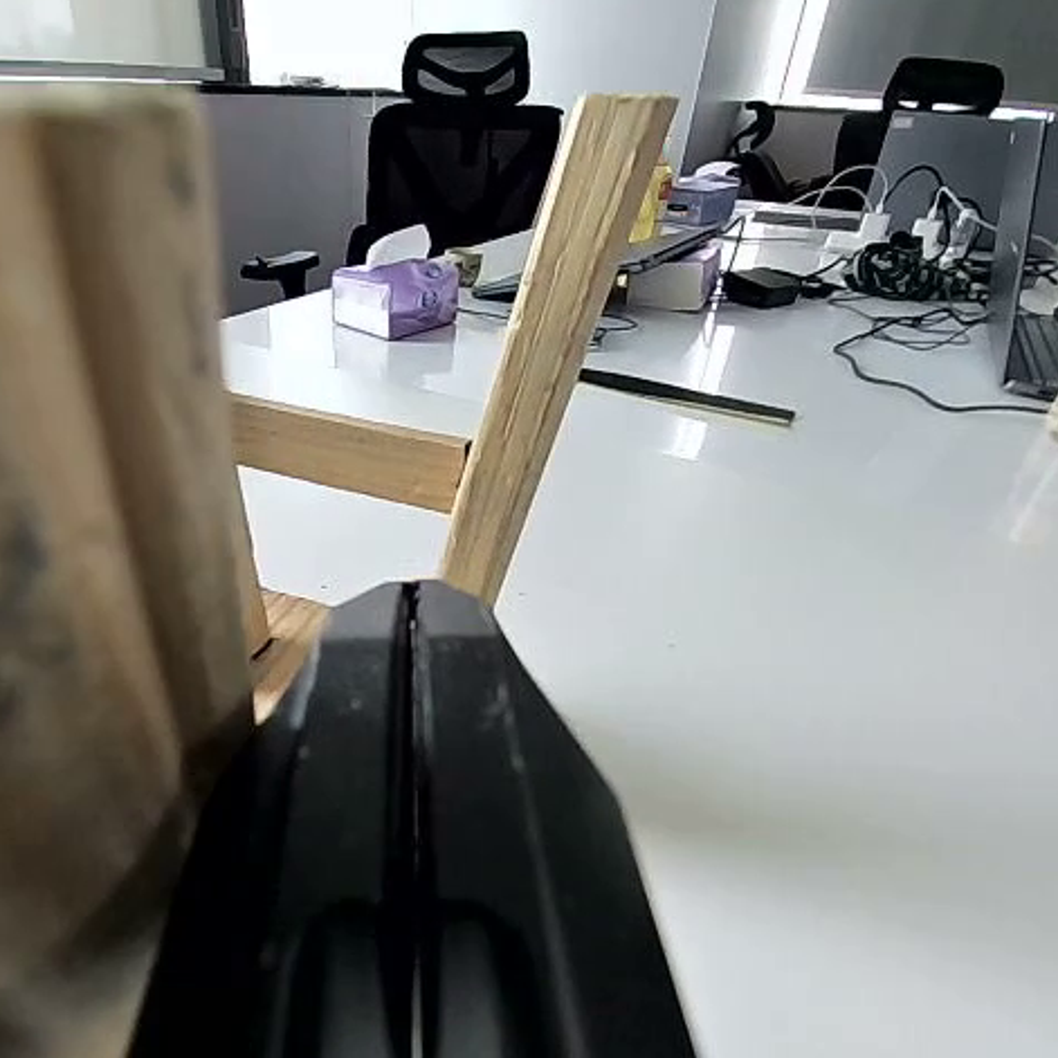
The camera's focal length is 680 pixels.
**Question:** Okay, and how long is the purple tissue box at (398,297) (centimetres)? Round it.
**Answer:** about 14 centimetres

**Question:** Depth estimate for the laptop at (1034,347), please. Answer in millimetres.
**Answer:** about 740 millimetres

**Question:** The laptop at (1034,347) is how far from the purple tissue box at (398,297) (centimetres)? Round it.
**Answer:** about 69 centimetres

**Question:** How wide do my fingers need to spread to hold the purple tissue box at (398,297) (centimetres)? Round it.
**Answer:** about 8 centimetres

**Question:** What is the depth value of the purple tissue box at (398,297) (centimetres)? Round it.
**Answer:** about 73 centimetres

